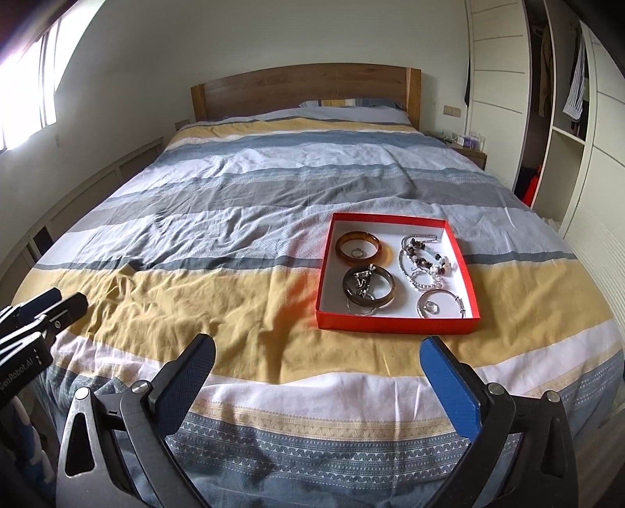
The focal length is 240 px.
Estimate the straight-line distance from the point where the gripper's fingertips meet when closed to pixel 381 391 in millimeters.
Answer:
128

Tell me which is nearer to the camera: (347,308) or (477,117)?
(347,308)

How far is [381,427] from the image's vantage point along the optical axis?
179 mm

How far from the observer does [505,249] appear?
1.164ft

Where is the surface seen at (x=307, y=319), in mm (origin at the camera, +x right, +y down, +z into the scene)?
(-14, 67, 298)

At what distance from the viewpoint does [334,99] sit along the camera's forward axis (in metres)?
1.50

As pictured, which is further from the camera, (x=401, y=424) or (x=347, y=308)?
(x=347, y=308)

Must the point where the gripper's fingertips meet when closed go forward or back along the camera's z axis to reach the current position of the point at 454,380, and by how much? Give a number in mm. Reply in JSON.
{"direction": "back", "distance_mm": 58}

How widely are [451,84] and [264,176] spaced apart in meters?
1.91

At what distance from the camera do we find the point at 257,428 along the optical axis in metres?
0.18

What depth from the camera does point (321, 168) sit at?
2.245 feet

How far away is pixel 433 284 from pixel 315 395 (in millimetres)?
230

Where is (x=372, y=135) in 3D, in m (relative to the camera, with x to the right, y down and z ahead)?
(0.277, -0.676, 1.088)

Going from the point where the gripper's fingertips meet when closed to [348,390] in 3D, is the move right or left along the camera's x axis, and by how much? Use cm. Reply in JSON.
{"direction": "right", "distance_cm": 2.7}

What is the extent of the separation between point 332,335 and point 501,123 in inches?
72.92

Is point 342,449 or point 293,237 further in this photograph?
point 293,237

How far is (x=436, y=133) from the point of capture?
164.7 centimetres

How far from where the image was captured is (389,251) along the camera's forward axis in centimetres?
38.1

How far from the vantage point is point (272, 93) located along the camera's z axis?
148.6 centimetres

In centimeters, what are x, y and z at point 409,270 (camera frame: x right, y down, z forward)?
(13.8, 0.7, 35.0)

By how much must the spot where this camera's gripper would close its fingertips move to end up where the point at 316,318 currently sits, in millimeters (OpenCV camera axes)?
(-3, 24, 146)

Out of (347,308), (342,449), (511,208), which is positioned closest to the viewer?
(342,449)

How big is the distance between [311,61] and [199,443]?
2.08m

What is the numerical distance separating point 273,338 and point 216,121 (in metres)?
1.95

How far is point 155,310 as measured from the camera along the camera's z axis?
0.29 meters

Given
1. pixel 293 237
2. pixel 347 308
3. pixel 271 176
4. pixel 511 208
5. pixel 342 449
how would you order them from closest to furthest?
pixel 342 449, pixel 347 308, pixel 293 237, pixel 511 208, pixel 271 176

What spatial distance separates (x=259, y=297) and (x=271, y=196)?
1.030 feet
